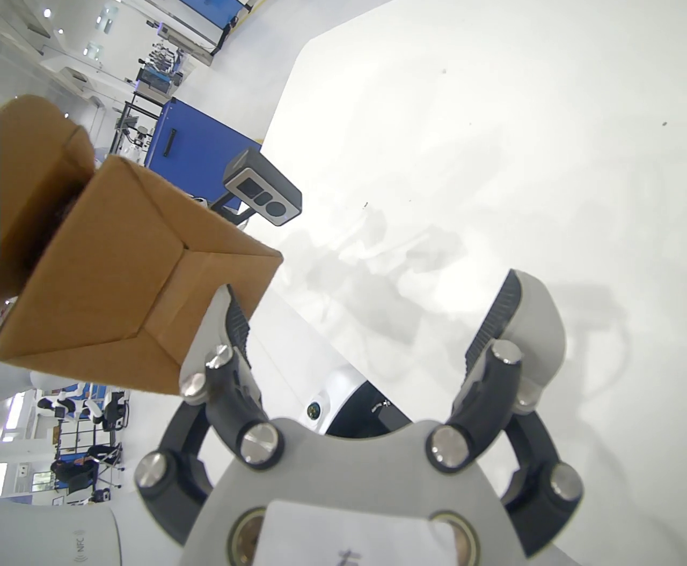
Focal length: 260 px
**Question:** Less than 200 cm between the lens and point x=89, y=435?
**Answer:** no

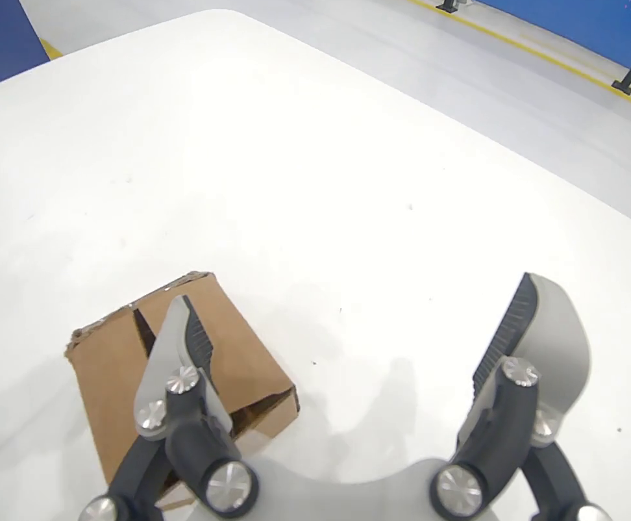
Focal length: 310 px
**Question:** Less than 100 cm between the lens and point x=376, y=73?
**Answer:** no

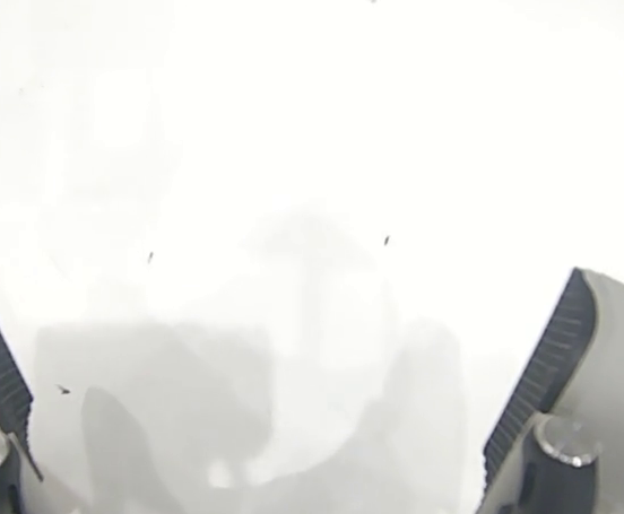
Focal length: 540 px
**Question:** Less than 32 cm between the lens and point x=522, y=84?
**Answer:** yes

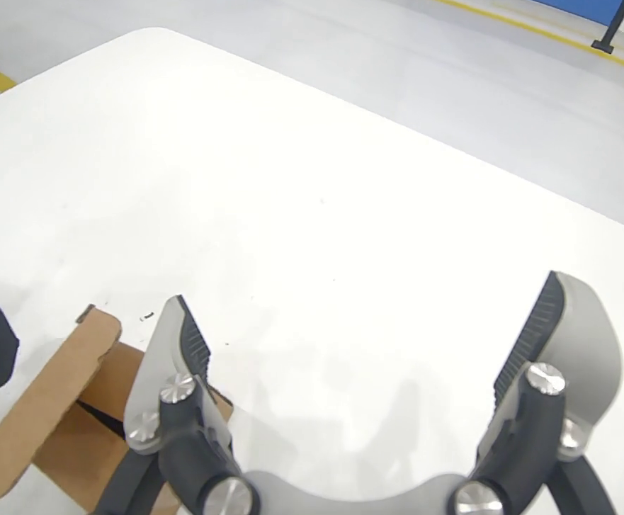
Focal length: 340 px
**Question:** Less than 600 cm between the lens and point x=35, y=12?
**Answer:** yes

